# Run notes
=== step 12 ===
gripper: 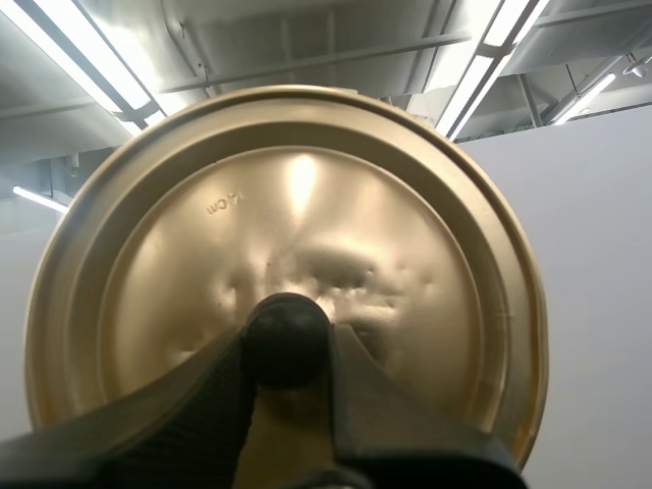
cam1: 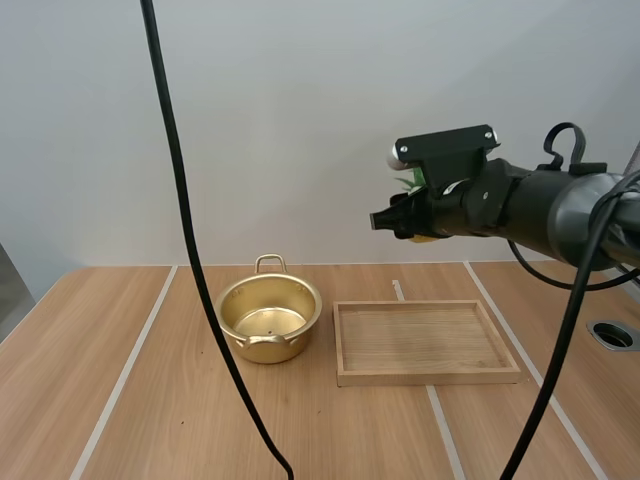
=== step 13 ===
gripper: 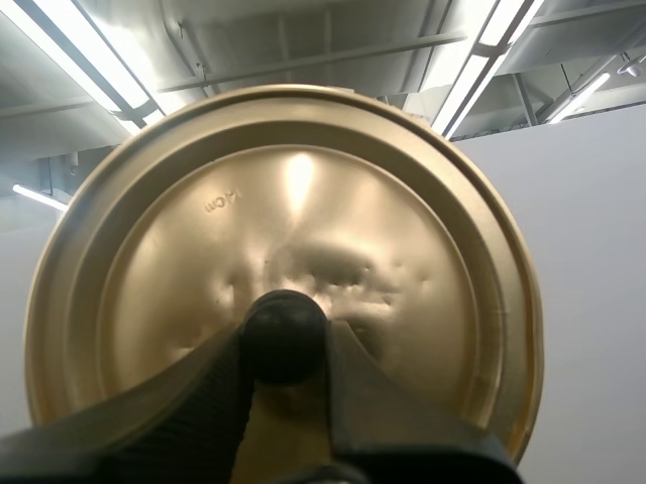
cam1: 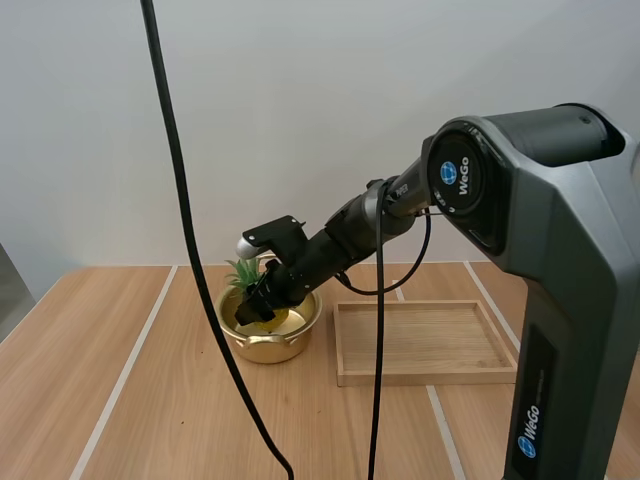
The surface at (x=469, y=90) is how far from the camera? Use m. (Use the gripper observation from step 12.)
2.44 m
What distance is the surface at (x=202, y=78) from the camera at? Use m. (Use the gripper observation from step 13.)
2.13 m
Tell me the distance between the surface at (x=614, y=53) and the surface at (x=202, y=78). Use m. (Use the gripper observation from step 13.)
2.70 m
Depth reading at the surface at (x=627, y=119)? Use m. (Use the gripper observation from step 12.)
0.43 m
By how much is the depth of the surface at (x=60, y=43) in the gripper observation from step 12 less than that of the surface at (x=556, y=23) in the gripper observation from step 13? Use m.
0.78 m
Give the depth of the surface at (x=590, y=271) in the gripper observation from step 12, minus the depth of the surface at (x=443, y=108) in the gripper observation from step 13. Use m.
-2.30 m
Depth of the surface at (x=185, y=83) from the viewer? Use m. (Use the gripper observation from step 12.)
2.13 m
